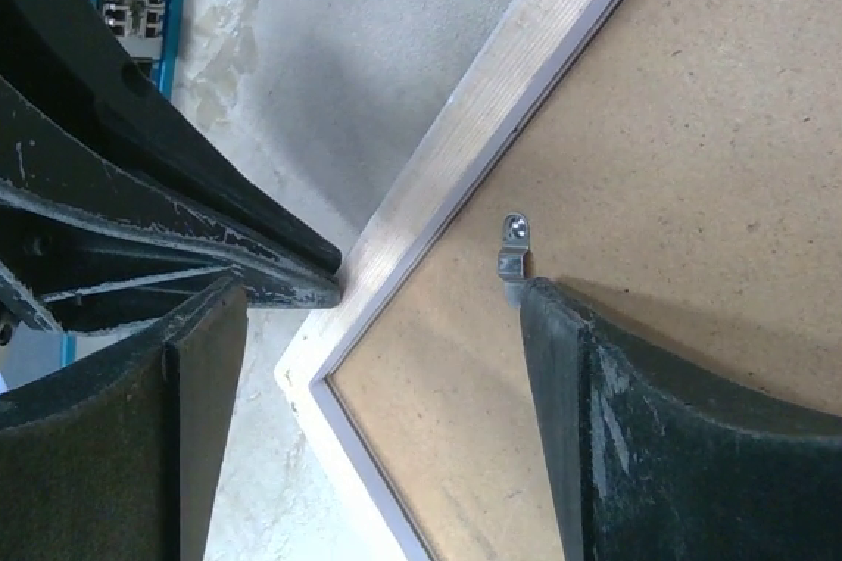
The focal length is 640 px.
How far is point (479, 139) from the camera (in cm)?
14.7
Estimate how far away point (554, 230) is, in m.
0.146
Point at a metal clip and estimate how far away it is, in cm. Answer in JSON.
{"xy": [514, 249], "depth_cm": 15.3}
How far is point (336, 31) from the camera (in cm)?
20.6
